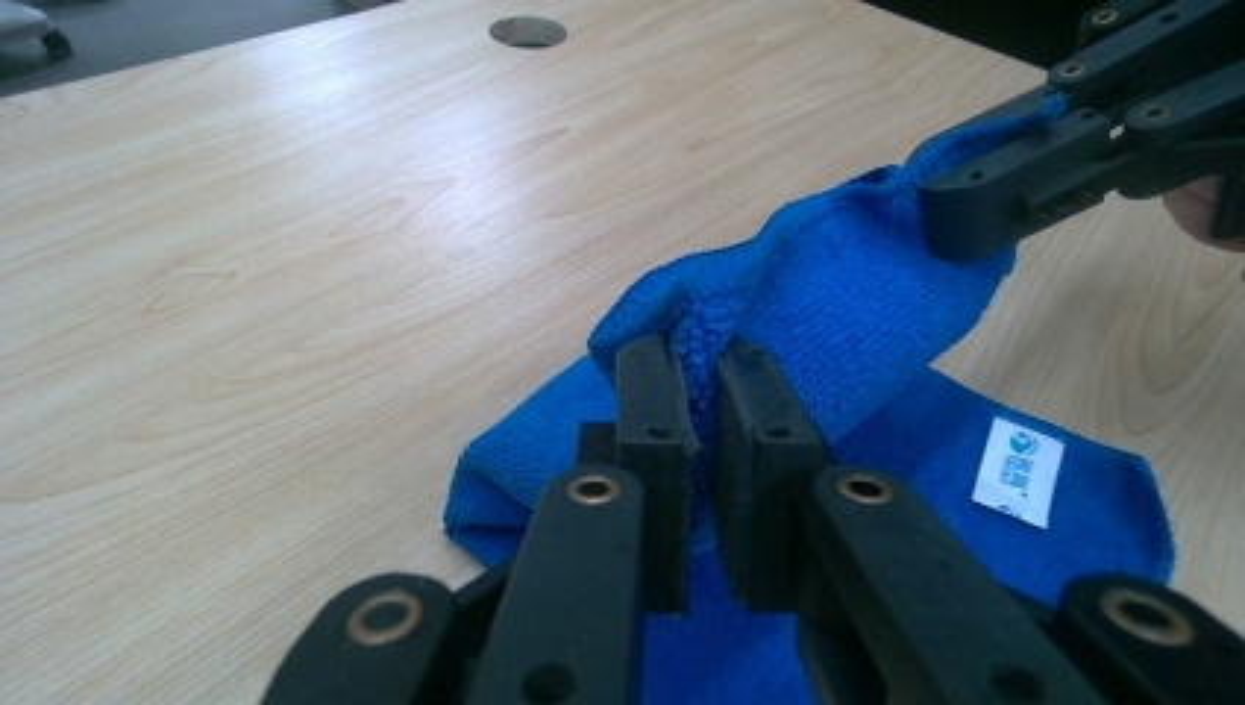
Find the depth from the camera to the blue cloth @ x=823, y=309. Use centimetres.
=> Around 12.0 cm.
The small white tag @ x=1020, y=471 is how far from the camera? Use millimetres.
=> That's 204 mm.
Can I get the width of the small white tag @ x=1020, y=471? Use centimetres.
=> Looks like 2.2 cm.
